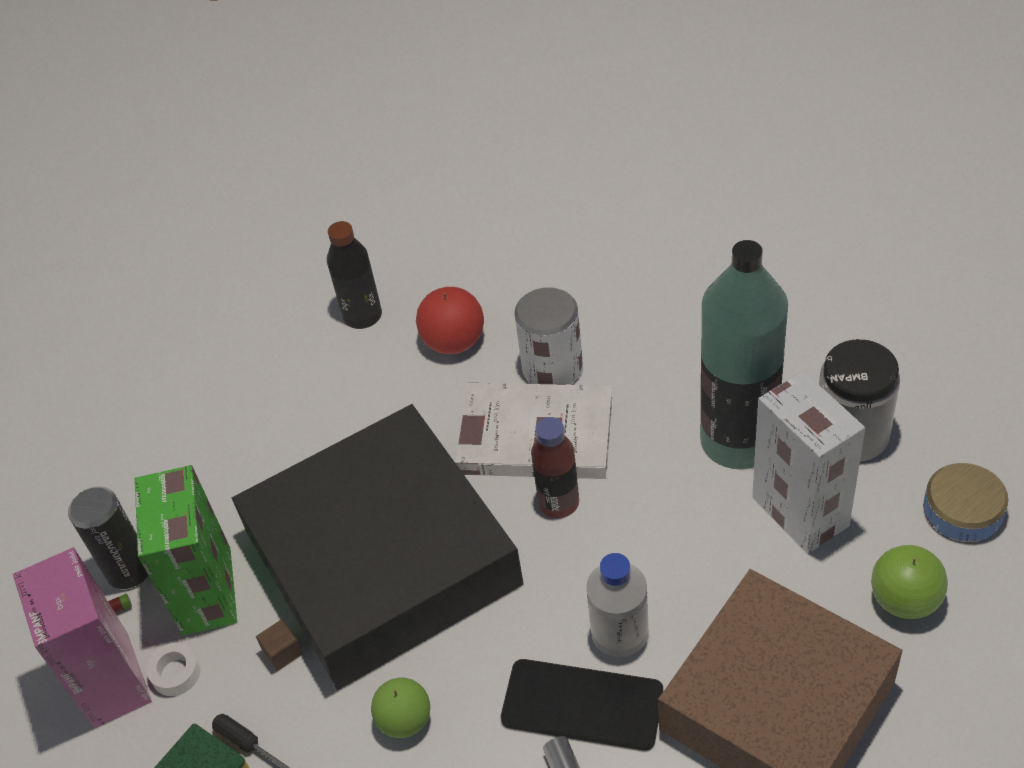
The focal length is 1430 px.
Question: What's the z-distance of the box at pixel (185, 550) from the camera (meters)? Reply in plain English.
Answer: The depth is 1.4 metres.

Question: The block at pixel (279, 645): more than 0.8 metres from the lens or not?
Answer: Yes.

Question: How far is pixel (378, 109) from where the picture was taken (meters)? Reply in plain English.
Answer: I'd say 2.1 metres.

